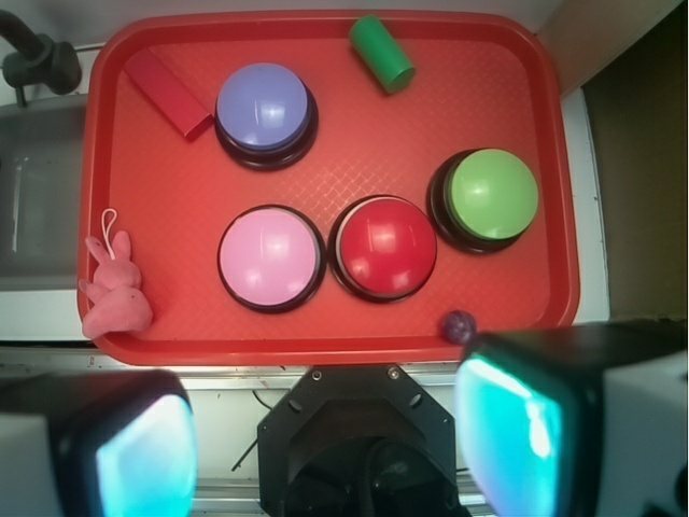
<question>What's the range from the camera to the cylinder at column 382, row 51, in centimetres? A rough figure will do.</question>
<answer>28</answer>
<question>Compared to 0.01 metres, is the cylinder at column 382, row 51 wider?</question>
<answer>Yes.</answer>
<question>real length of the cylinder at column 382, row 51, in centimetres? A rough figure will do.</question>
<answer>7</answer>
